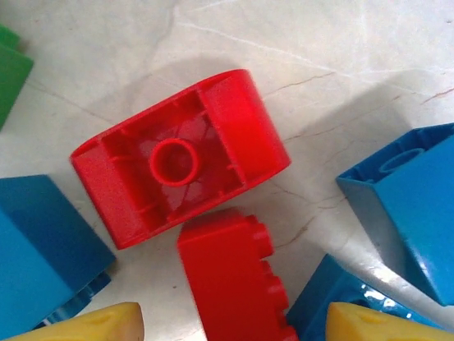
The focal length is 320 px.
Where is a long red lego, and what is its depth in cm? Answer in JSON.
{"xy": [236, 296], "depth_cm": 8.6}
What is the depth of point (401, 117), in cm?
10.8
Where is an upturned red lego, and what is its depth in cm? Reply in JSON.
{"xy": [180, 156], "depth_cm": 9.7}
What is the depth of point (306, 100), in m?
0.108
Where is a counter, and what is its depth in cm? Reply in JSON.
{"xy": [343, 66], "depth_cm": 10.6}
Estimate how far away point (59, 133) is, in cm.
10.9
